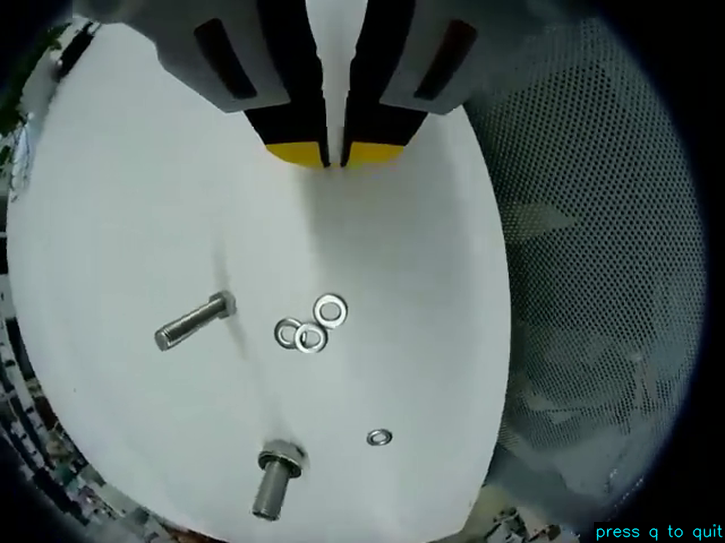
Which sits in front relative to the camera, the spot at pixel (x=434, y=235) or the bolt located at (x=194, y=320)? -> The bolt located at (x=194, y=320).
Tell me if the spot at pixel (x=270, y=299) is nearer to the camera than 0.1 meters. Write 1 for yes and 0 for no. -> 0
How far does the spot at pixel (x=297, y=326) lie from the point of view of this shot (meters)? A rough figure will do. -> 0.14 meters.
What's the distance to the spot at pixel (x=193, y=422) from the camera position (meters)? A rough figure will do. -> 0.15 meters.
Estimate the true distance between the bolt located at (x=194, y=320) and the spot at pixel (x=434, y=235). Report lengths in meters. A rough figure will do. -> 0.14 meters.
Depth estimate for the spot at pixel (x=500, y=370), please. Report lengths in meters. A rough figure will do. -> 0.15 meters.
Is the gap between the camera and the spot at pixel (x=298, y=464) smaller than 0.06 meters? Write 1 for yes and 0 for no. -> 0
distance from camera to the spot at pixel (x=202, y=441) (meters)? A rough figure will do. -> 0.15 meters.
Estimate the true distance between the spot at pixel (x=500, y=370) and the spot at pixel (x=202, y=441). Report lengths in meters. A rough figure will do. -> 0.27 meters.
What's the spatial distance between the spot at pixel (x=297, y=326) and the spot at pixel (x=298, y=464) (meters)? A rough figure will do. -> 0.11 meters.
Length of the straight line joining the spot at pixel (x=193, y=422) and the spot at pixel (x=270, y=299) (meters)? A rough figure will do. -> 0.15 meters.
